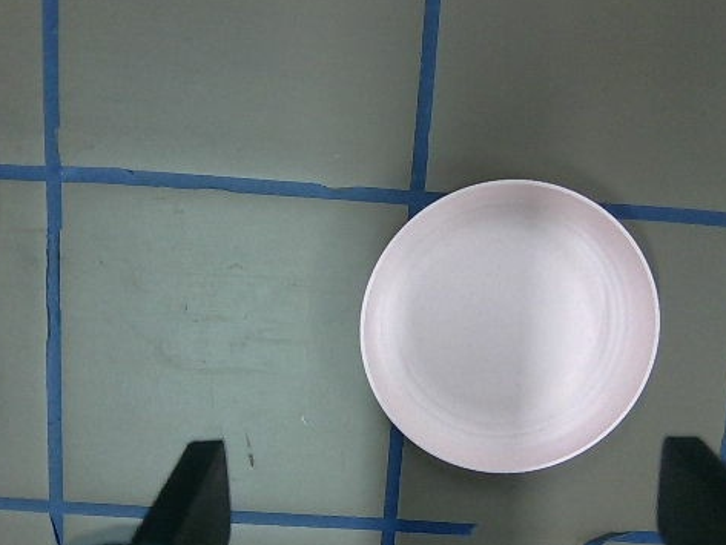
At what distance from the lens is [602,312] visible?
0.485m

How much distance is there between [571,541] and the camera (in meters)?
0.520

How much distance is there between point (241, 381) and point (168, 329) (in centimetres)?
6.1

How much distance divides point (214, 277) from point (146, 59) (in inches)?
5.74

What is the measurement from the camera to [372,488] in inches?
20.23

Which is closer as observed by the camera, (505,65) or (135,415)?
(505,65)

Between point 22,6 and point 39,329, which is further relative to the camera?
point 39,329

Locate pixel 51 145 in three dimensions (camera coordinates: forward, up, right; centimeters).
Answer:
(47.4, 8.2, -20.2)

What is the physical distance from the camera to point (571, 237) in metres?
0.472

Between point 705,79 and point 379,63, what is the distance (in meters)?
0.213

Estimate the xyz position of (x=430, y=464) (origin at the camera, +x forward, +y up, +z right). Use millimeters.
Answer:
(510, -137, 48)

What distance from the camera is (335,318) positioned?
1.617ft

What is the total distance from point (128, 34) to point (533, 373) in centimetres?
34.8

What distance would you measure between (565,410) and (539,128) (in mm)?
194

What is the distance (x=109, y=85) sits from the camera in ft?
1.534

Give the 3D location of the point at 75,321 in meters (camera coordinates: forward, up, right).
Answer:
(0.494, -0.033, -0.194)

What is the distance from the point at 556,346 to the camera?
19.32 inches

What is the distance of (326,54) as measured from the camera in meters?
0.463

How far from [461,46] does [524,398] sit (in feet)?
0.790

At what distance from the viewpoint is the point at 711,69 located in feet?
1.517
